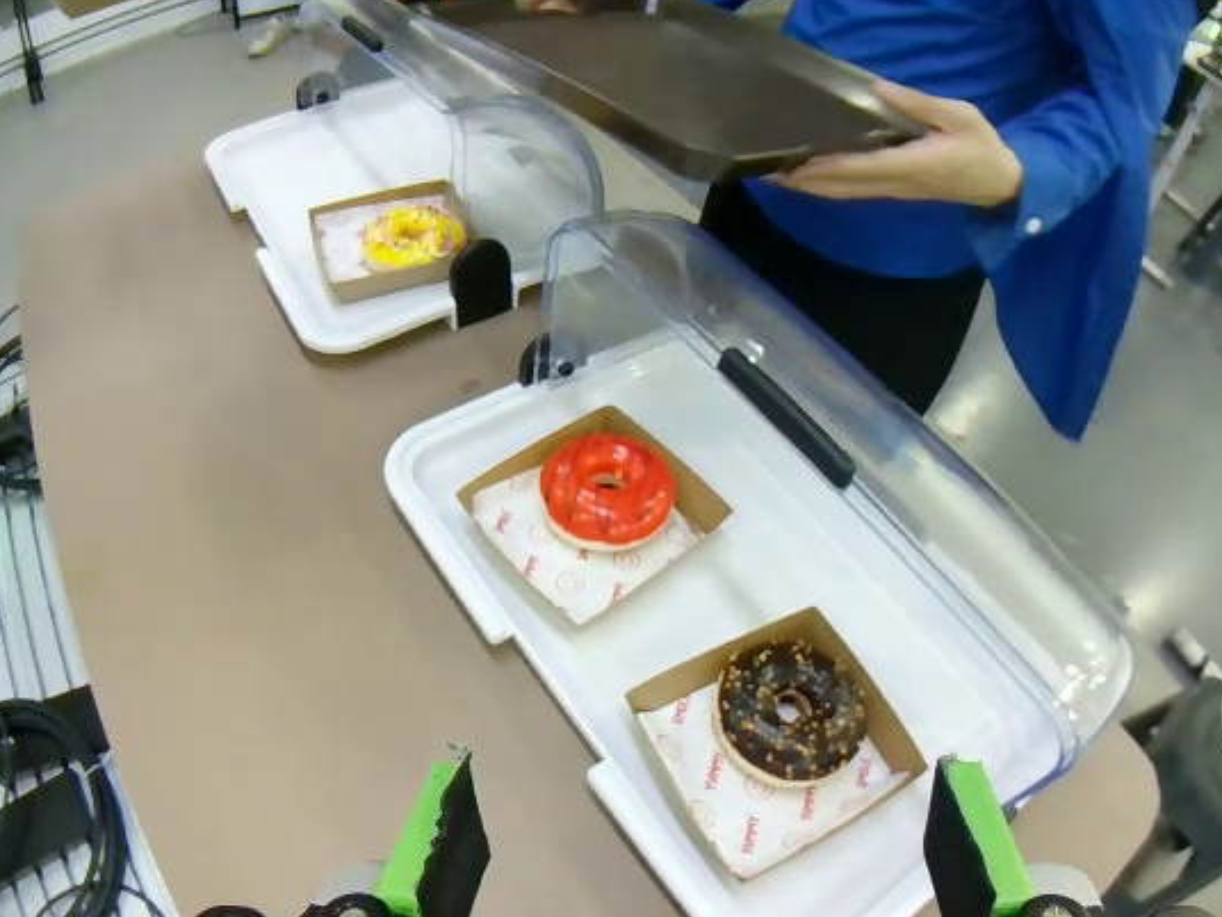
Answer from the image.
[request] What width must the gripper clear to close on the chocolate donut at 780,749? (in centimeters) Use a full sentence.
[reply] To grasp the chocolate donut at 780,749, the gripper must open about 9.0 centimetres.
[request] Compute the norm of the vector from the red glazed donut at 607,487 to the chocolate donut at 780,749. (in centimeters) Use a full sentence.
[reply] Between the red glazed donut at 607,487 and the chocolate donut at 780,749, the distance is 21.1 centimetres.
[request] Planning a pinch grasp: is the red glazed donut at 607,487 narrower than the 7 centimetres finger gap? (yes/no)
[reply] no
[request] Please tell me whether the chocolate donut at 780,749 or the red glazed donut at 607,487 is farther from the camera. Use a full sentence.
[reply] Of the pair the chocolate donut at 780,749 and the red glazed donut at 607,487, the one farther out is the red glazed donut.
